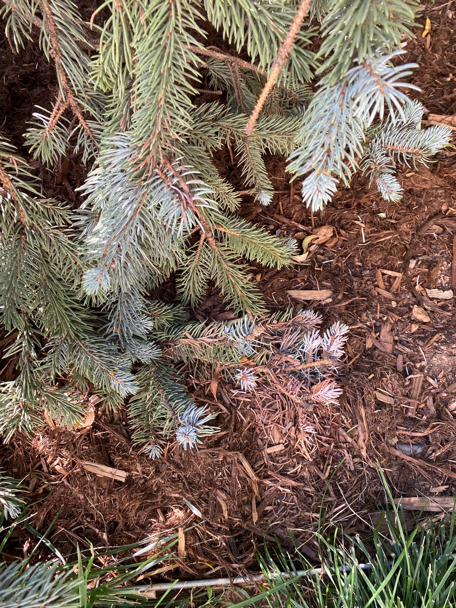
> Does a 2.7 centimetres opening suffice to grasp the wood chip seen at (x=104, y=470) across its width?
yes
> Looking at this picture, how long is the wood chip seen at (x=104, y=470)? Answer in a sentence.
That's around 6.2 centimetres.
